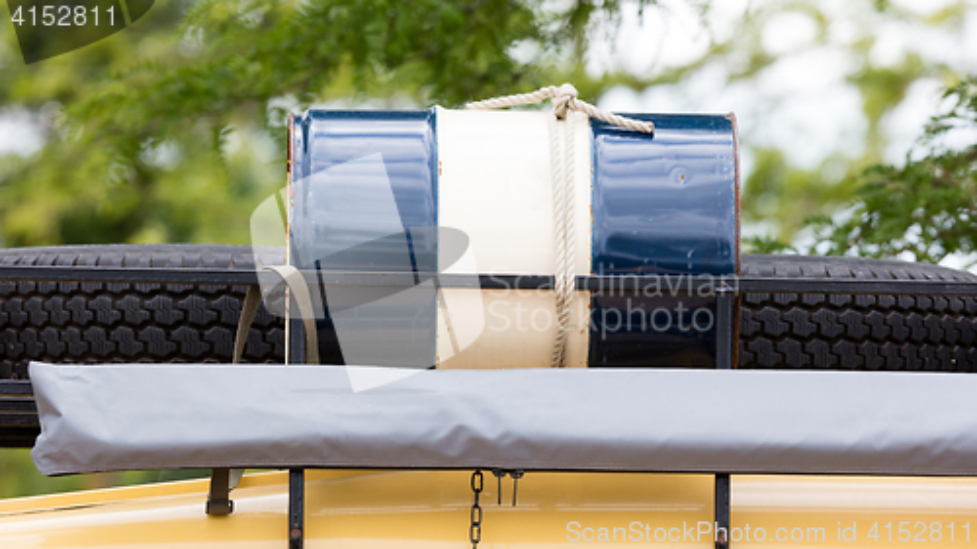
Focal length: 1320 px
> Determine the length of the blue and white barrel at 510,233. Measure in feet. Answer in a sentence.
It's 2.0 ft long.
